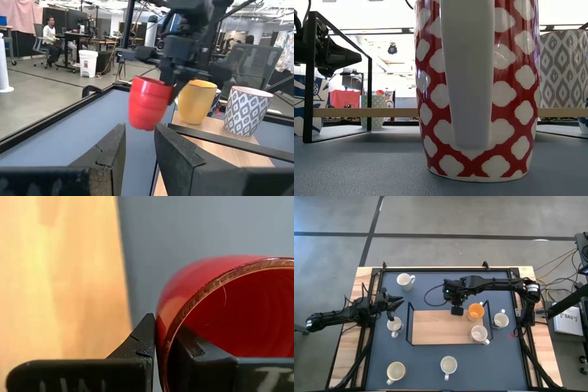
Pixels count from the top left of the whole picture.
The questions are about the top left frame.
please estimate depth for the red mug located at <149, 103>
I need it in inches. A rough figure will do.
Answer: 14 inches
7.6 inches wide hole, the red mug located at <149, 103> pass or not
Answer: yes
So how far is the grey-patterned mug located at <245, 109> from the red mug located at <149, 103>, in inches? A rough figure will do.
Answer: 9 inches
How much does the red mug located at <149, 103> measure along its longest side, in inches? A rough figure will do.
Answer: 4 inches
